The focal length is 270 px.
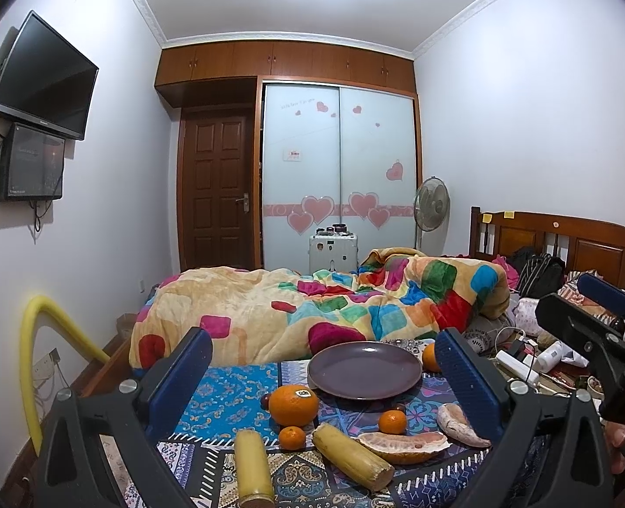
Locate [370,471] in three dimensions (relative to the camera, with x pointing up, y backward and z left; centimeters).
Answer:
(-21.4, -19.4, -5.4)

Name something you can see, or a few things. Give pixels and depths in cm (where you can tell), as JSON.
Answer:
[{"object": "yellow foam tube", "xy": [28, 350]}, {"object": "empty dark purple plate", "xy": [365, 371], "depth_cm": 43.5}, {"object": "colourful blanket", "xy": [323, 308]}, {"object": "sticker", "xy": [303, 393], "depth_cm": 31.6}]

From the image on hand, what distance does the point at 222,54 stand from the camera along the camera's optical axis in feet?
6.13

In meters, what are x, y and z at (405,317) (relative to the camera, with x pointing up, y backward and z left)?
(-0.193, -0.769, -0.281)

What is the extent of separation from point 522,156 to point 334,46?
6.477ft

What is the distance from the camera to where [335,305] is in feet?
2.91

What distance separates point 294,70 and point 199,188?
1548mm

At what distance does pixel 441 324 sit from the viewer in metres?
0.73

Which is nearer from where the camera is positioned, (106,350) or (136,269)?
(106,350)

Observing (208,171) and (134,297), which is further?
(208,171)

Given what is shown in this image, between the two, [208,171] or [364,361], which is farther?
[208,171]

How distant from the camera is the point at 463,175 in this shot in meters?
1.78

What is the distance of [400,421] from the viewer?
27.4 centimetres

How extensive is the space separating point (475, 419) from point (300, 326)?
2.080ft

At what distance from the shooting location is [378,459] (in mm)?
208

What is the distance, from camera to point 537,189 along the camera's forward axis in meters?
1.10

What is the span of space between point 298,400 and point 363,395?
11.4 cm

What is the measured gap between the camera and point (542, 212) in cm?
108.5
